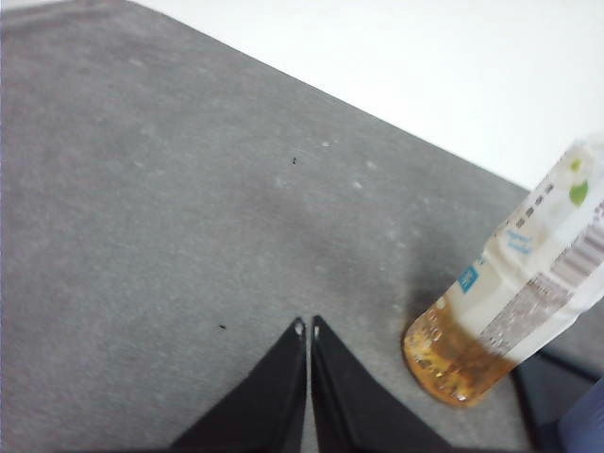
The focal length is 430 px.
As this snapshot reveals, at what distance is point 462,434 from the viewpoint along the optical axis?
0.268m

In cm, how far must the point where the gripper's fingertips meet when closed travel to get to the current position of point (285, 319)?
16.2

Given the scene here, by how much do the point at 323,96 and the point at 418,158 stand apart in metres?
0.177

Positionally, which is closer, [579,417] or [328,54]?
[579,417]

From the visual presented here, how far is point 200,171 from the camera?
0.372 metres

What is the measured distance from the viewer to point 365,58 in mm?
646

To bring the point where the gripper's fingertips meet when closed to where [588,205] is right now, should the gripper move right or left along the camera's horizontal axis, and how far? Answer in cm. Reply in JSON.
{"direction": "right", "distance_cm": 13.2}

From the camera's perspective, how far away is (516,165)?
703 mm

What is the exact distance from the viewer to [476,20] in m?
0.598

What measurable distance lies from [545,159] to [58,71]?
0.679 metres

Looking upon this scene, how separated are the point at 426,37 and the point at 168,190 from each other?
0.466m

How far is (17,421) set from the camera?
0.176m

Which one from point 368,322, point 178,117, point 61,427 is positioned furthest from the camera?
point 178,117

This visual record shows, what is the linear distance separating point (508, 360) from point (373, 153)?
1.219 feet

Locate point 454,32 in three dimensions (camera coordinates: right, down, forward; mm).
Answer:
(206, -276, 610)

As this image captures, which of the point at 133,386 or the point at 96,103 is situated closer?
the point at 133,386

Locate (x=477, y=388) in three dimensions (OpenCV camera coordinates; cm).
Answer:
(10.5, 10.1, 27.0)

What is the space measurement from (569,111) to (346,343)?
0.571 metres

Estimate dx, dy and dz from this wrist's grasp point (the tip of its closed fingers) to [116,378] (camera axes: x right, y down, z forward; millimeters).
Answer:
(-94, 43, 84)

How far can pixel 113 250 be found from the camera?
26.6 cm

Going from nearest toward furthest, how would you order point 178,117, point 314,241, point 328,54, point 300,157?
point 314,241 < point 178,117 < point 300,157 < point 328,54

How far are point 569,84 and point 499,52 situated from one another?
0.377 ft

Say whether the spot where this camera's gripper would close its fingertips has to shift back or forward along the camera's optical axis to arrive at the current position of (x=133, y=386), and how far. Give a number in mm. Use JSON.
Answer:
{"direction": "forward", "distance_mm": 85}

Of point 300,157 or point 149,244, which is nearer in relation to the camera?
point 149,244

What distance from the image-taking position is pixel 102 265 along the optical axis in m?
0.254

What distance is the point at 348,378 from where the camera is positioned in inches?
3.39

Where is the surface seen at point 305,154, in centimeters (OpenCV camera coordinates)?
(-0.4, -8.3, 48.7)
